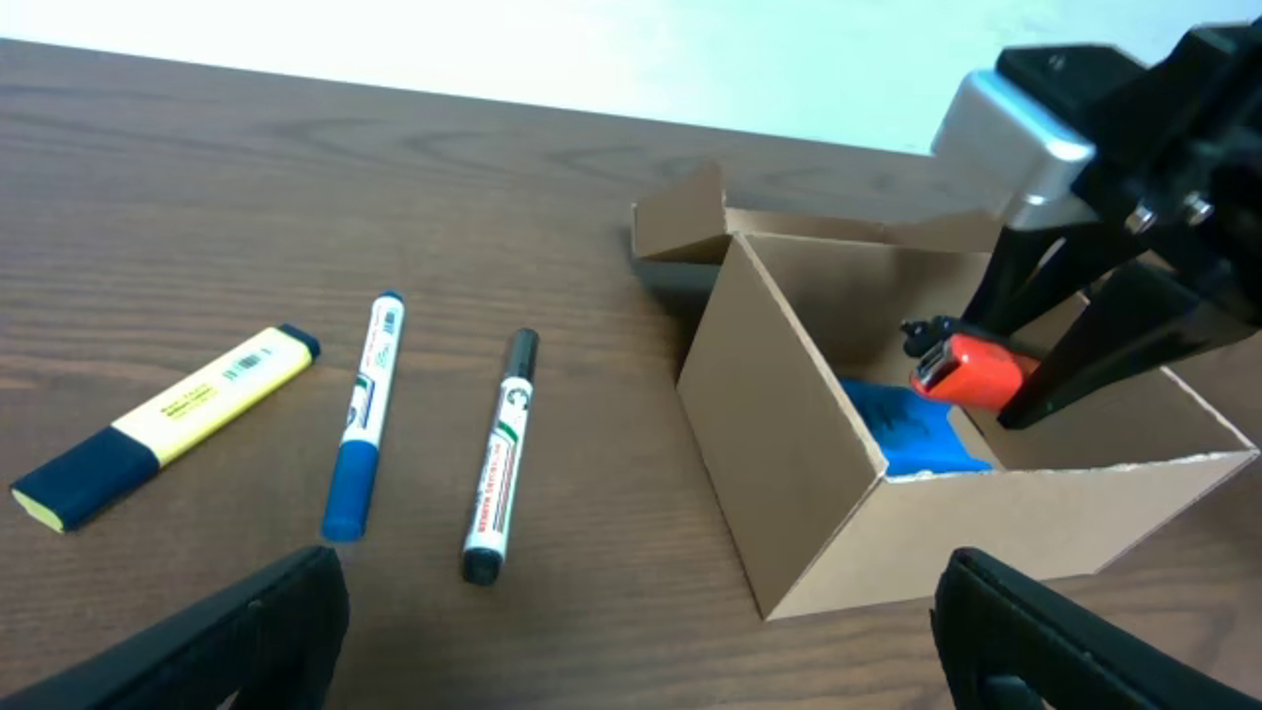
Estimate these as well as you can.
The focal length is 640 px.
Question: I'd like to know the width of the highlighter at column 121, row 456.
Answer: Somewhere near 2.5 cm.

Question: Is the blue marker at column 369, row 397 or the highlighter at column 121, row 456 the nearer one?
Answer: The closer one is the highlighter.

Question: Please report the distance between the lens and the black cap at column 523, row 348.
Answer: The depth is 32.6 cm.

